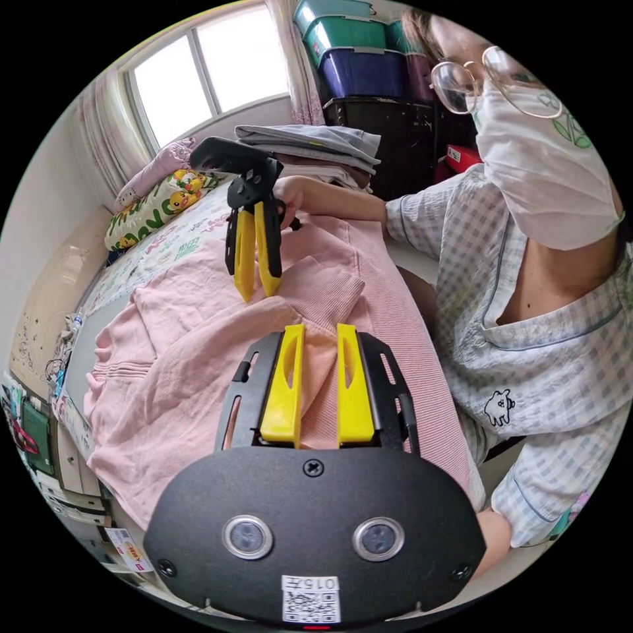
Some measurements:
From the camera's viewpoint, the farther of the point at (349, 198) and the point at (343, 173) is the point at (343, 173).
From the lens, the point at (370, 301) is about 36.8 centimeters away.
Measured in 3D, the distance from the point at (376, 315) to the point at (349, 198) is 40.1 centimeters.
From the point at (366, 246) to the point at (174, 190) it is 219.9 centimeters.
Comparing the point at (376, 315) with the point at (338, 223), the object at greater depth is the point at (338, 223).
